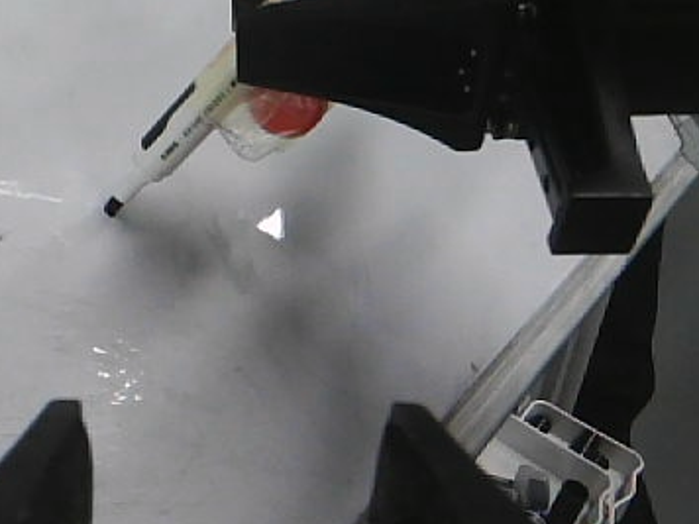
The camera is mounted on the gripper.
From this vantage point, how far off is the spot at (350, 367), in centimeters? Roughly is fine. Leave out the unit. 37
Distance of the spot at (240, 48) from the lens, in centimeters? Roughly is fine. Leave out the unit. 26
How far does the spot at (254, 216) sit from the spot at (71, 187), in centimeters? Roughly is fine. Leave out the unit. 7
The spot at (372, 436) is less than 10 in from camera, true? No.
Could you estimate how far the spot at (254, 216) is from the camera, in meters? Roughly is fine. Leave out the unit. 0.35
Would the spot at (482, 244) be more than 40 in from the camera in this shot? No.
